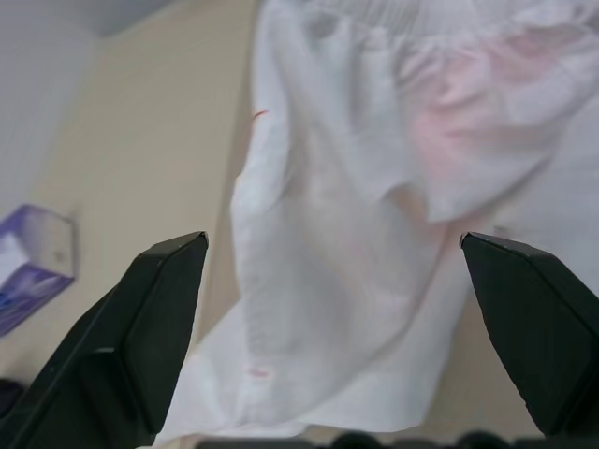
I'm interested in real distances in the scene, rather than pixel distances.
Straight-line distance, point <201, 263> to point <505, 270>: 7.4 centimeters.
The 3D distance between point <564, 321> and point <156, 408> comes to 7.6 centimeters.
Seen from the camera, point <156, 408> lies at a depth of 7.0 centimeters.
